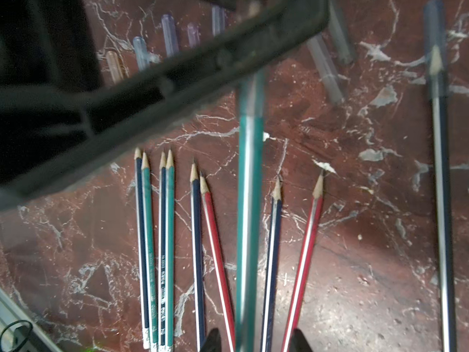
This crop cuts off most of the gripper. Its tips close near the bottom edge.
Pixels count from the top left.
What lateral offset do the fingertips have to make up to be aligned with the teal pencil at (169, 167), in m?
Looks like 0.07 metres to the left.
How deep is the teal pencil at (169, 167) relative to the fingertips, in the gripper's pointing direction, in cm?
14 centimetres in the pointing direction.
